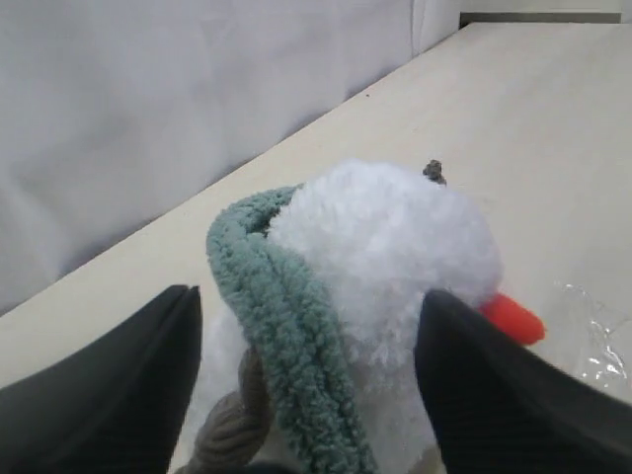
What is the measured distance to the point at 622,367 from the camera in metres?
0.296

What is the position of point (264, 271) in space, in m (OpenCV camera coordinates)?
(-0.017, 0.019, 0.169)

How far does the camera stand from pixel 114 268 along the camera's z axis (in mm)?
473

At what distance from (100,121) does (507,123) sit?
0.472 meters

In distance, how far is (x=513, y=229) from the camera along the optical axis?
428 millimetres

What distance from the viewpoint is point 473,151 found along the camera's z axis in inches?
22.32

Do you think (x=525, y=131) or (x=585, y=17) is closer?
(x=525, y=131)

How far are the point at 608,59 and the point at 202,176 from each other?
25.51 inches

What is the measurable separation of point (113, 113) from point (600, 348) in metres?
0.455

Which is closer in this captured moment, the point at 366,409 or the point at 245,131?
the point at 366,409

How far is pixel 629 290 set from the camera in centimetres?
34.8

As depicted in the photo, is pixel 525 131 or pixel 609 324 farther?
pixel 525 131

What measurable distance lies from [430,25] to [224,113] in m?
0.530

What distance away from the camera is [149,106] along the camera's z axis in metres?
0.511

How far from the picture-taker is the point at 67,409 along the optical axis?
62 millimetres

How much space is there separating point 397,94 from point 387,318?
2.161ft

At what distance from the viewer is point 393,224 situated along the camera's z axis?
0.182 m

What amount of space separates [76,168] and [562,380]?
47.9cm

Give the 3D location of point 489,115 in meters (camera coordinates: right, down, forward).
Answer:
(0.233, -0.134, 0.649)

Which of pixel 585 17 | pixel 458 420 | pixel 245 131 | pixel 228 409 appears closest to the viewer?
pixel 458 420

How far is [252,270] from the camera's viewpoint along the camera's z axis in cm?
16.9

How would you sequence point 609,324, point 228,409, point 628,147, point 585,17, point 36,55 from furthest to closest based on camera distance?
1. point 585,17
2. point 628,147
3. point 36,55
4. point 609,324
5. point 228,409

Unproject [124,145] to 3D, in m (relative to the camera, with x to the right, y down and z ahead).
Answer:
(-0.194, -0.072, 0.502)
